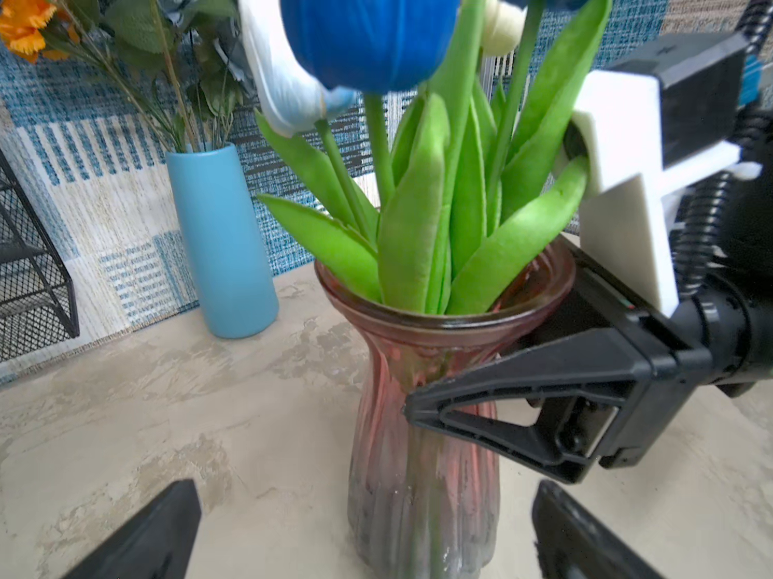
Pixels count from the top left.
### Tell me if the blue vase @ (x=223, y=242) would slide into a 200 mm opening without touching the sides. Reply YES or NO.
YES

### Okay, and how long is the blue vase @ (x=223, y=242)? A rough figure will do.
208 mm

